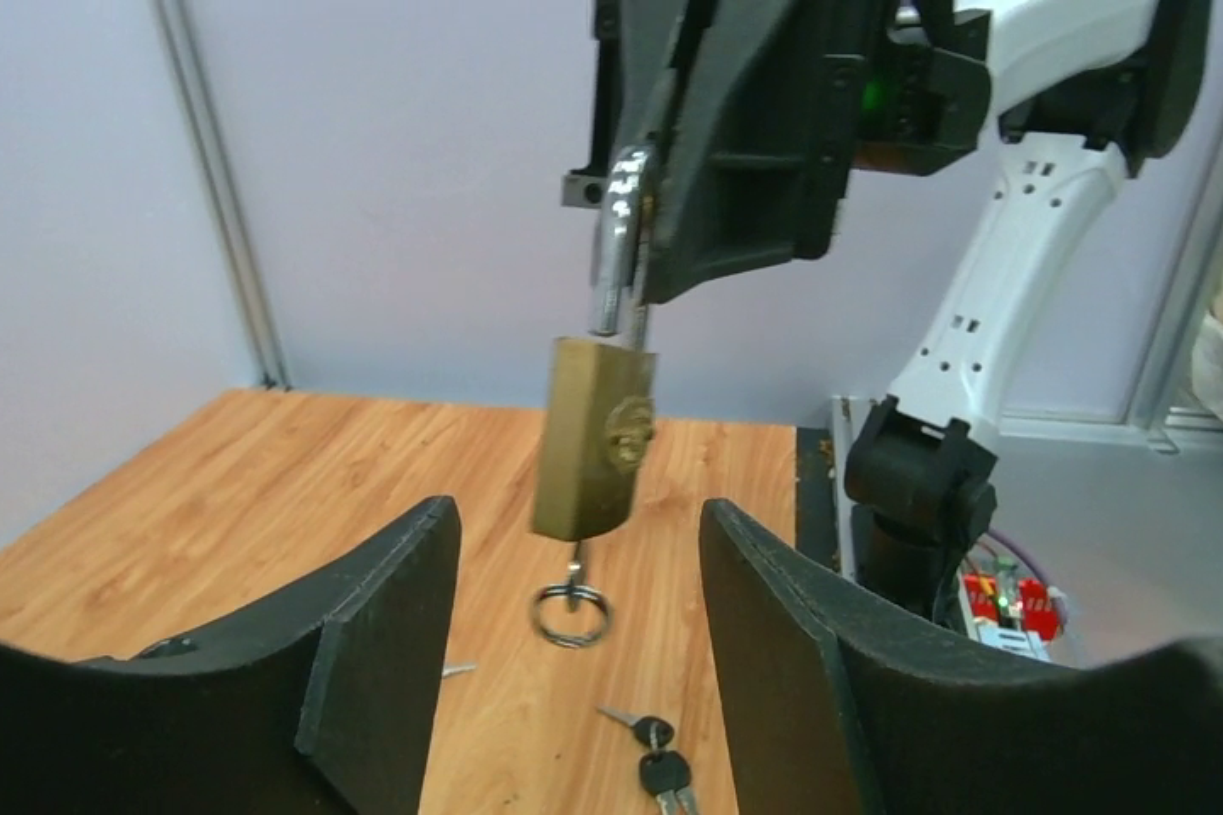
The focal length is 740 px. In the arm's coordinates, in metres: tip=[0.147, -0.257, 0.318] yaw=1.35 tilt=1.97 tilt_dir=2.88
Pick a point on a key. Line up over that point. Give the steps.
Key: at (653, 730)
Going straight down, the gripper lands: below the picture
Offset right in the picture ~ 0.018 m
Offset up in the picture ~ 0.181 m
Picture right, in the arm's axes = (cos(yaw), sin(yaw)) = (cos(1.35), sin(1.35)) = (0.219, 0.976)
Picture up, in the arm's axes = (-sin(yaw), cos(yaw)) = (-0.976, 0.219)
Move = offset right * picture right + offset up * picture up = 0.018 * (0.219, 0.976) + 0.181 * (-0.976, 0.219) = (-0.173, 0.057) m
New position = tip + move = (0.147, -0.257) + (-0.173, 0.057) = (-0.026, -0.200) m
Distance to move = sqrt((-0.173)**2 + 0.057**2) = 0.182 m
Lined up before the move (within 0.02 m)? 0.182 >= 0.02, so no
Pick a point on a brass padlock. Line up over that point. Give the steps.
Brass padlock: at (598, 437)
Going straight down, the gripper lands: below the picture
Offset right in the picture ~ 0.008 m
Offset up in the picture ~ -0.025 m (as if seen from straight overhead; perspective puts the point's pixel above the landing spot)
Picture right, in the arm's axes = (cos(yaw), sin(yaw)) = (cos(1.35), sin(1.35)) = (0.219, 0.976)
Picture up, in the arm's axes = (-sin(yaw), cos(yaw)) = (-0.976, 0.219)
Move = offset right * picture right + offset up * picture up = 0.008 * (0.219, 0.976) + (-0.025) * (-0.976, 0.219) = (0.026, 0.002) m
New position = tip + move = (0.147, -0.257) + (0.026, 0.002) = (0.173, -0.255) m
Distance to move = sqrt(0.026**2 + 0.002**2) = 0.026 m
Lined up before the move (within 0.02 m)? 0.026 >= 0.02, so no
